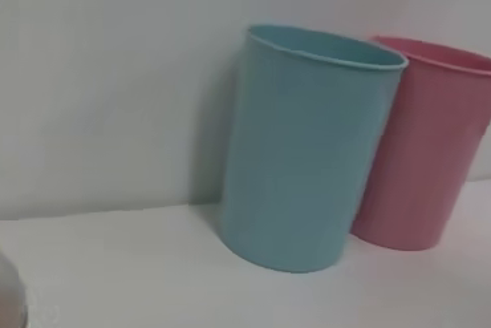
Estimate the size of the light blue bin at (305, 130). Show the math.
True size ≈ 26.6 cm
Opposite edges: (279, 268), (329, 35)
Size in pixels = √((329 - 279)² + (268 - 35)²) = 238 px
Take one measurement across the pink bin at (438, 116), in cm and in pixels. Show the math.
True size ≈ 25.9 cm
Opposite edges: (419, 249), (443, 47)
Size in pixels = √((443 - 419)² + (249 - 47)²) = 203 px
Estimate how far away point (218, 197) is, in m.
0.661
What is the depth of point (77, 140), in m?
0.542
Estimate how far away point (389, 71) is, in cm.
46.4
